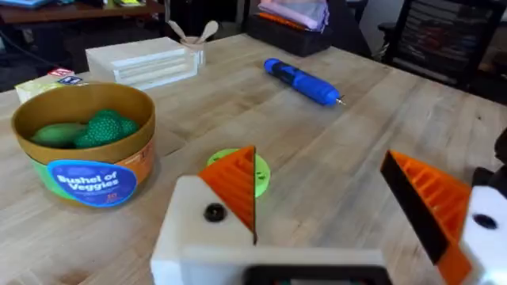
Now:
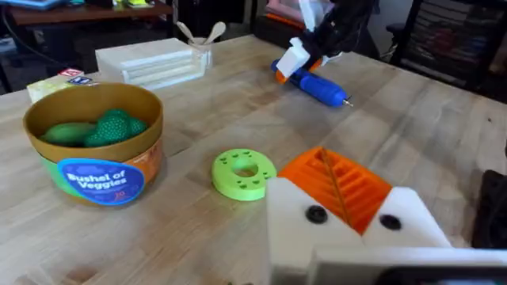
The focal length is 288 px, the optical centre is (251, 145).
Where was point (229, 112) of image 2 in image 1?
[222, 112]
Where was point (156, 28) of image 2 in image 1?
[148, 26]
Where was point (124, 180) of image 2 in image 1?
[116, 181]
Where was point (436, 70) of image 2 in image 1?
[427, 69]
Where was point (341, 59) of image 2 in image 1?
[332, 58]
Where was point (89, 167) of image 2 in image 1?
[80, 168]
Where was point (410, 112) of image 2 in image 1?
[402, 111]
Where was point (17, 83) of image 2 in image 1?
[5, 83]
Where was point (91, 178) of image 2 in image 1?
[82, 180]
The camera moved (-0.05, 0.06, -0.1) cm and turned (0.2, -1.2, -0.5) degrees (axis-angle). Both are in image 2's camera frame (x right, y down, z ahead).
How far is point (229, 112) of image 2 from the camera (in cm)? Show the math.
Match in image 1: (222, 112)
Lens distortion: small
With the camera's turn undone = (222, 112) rotated by (-0.2, 1.2, 0.5) degrees = (228, 113)
Disparity in x = 228 - 229 = -1 px, too small to triangulate
Depth by eye ~ 54.3 cm
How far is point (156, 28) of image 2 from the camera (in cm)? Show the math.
Match in image 1: (148, 26)
Lens distortion: small
With the camera's turn undone = (148, 26) rotated by (-0.2, 1.2, 0.5) degrees = (156, 27)
Disparity in y = 27 - 28 = -1 px, too small to triangulate
Depth by eye ~ 321.4 cm
